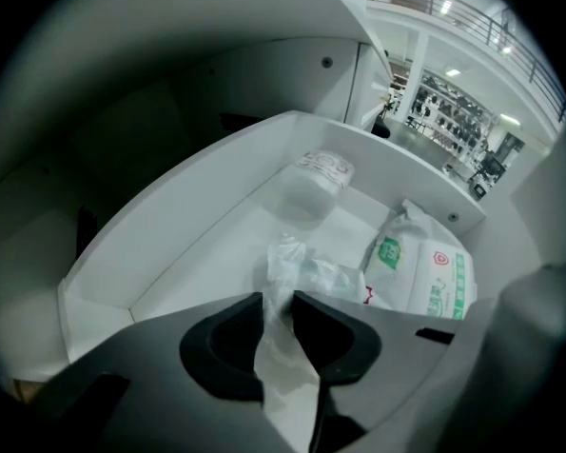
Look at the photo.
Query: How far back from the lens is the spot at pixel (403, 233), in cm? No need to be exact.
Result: About 12 centimeters.
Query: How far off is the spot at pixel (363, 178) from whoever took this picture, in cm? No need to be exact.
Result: About 18 centimeters.
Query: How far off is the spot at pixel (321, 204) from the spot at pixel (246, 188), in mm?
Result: About 92 millimeters.
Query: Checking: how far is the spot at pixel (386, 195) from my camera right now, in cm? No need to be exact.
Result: About 17 centimeters.
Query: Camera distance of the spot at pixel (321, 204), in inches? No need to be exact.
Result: About 6 inches.
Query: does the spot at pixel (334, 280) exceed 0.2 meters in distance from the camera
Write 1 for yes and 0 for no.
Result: 0
